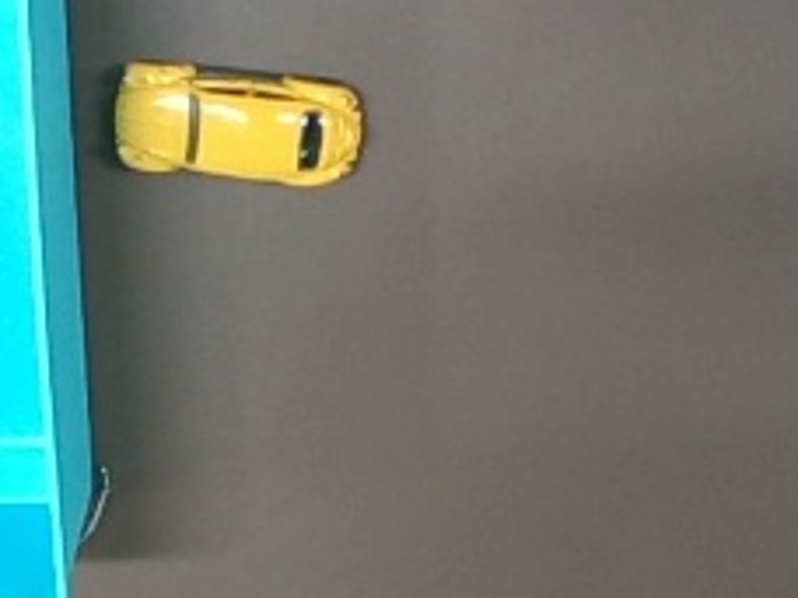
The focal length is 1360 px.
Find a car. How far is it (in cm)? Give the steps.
Location: (239, 124)
Endpoints: (112, 113), (366, 138)
Size in the image = sqrt((366 - 112)**2 + (138 - 113)**2) = 255 px
Real size ~ 11.0 cm
Distance from the camera = focal length * real size / size in the image = 1360 * 11.0 / 255 = 58.7 cm
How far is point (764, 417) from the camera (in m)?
0.64
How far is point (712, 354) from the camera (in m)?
0.63
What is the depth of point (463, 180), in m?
0.61
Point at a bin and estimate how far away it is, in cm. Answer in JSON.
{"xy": [61, 197], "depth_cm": 57.0}
